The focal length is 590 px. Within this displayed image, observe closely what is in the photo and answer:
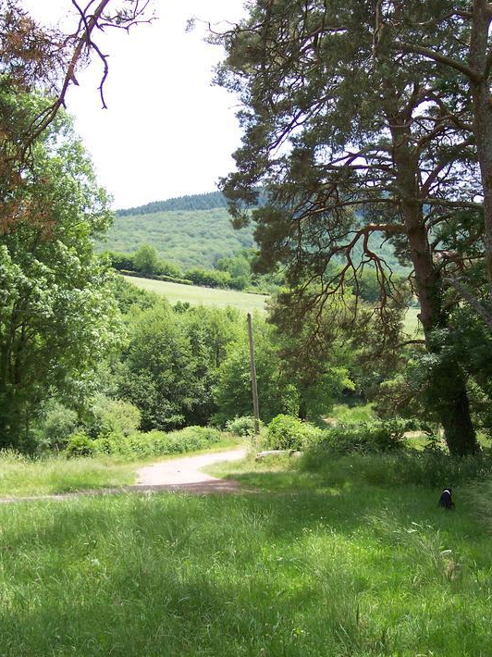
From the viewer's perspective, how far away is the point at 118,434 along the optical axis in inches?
1652

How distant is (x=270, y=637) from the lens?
156 inches

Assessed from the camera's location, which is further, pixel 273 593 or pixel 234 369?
pixel 234 369

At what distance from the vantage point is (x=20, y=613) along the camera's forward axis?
4470 mm

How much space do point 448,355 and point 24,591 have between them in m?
12.0

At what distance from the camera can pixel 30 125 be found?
6.08 metres

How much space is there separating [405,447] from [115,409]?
118 ft

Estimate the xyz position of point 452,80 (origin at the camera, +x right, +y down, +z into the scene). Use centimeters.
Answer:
(474, -569, 1333)

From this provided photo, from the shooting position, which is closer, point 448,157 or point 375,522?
point 375,522

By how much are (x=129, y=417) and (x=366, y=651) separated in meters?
50.4

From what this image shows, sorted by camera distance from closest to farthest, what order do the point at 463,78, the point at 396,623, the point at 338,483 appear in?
the point at 396,623
the point at 463,78
the point at 338,483

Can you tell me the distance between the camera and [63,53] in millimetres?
5647

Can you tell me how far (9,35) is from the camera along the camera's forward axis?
557cm

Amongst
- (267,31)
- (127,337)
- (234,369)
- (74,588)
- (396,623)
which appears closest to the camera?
(396,623)

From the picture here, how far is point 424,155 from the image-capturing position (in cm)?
1489

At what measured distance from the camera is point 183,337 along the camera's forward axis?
6883cm

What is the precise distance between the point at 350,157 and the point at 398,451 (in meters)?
10.0

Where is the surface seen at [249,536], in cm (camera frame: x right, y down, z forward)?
(4, 235, 671)

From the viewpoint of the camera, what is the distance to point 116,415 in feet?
171

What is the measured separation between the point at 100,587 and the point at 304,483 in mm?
11865

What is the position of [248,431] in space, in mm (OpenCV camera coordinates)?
(177, 7175, 41222)

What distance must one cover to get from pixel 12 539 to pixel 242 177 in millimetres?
10163

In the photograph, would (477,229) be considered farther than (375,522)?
Yes
